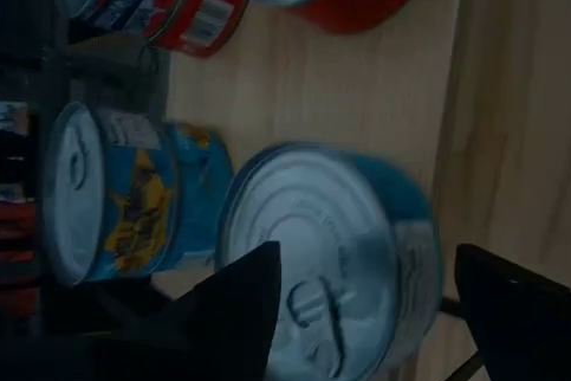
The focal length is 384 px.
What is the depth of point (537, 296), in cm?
7.3
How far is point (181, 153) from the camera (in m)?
0.177
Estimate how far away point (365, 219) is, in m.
0.115
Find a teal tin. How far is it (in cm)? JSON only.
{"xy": [339, 252], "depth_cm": 12.0}
